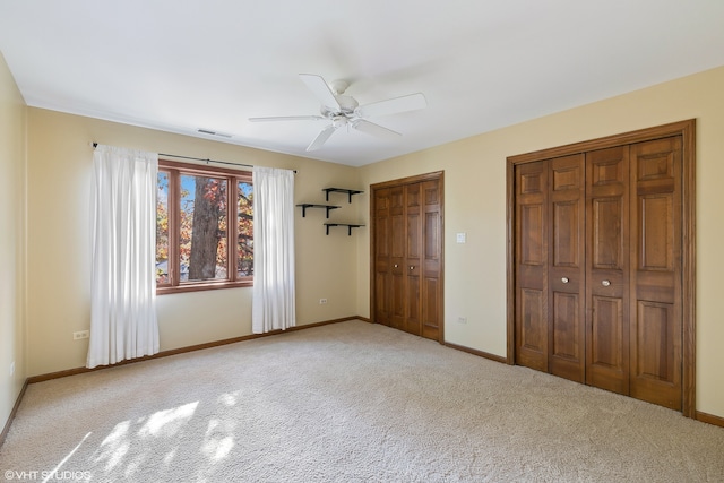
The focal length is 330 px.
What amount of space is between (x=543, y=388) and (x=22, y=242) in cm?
477

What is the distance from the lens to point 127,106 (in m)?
3.10

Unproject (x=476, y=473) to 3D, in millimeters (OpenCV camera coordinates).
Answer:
(655, 1322, 1891)

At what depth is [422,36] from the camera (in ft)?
6.62

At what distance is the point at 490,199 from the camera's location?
3766 millimetres

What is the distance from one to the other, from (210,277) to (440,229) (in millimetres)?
3018

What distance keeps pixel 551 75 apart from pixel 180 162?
3.83 m

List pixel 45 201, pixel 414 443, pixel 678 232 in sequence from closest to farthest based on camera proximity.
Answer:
pixel 414 443 < pixel 678 232 < pixel 45 201

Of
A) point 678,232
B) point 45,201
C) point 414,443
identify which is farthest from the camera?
point 45,201

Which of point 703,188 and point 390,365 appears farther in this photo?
point 390,365

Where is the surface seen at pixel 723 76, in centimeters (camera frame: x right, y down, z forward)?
(257, -117, 236)

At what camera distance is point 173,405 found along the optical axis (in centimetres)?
266

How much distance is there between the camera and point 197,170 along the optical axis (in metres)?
4.02

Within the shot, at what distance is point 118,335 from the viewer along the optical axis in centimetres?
336

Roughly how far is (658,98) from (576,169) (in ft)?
2.45

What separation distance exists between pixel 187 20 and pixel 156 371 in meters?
3.13

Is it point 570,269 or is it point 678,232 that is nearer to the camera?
point 678,232

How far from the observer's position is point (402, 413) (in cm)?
254

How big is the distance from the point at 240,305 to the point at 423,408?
275 centimetres

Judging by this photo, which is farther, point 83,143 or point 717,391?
point 83,143

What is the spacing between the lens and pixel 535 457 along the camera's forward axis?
2.02 m

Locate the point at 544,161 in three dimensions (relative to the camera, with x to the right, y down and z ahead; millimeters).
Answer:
(1845, -811, 3348)

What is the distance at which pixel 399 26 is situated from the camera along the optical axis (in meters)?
1.92
